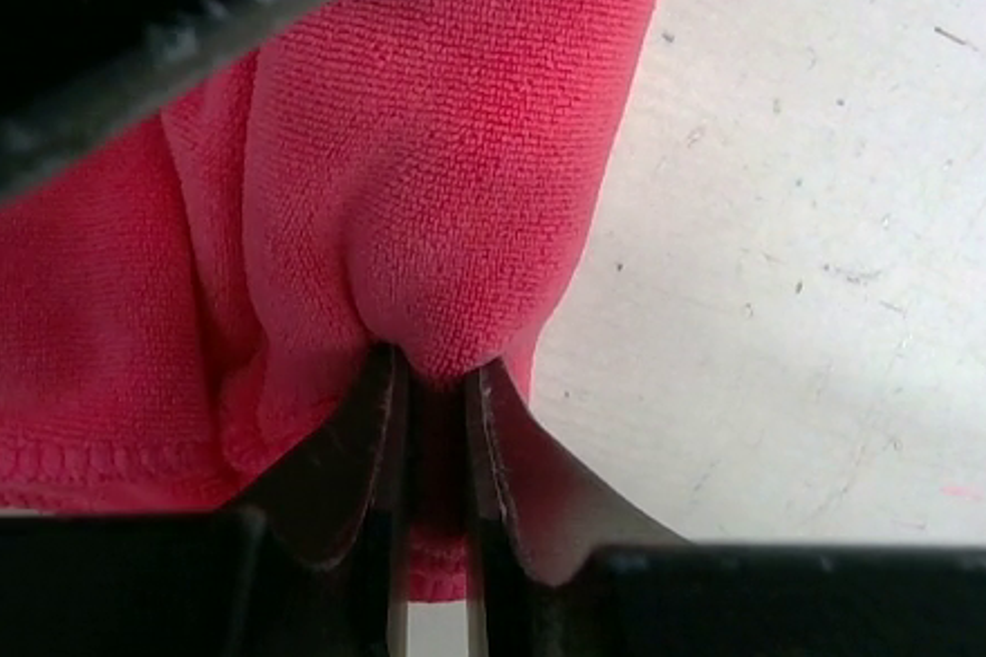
Question: How far must I push the gripper forward so the fingertips line up with the red towel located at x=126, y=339?
Answer: 0.8 cm.

Question: Need the left-right offset of the red towel wrt the fingertips.
a: right 5.5 cm b: left 5.5 cm
Answer: b

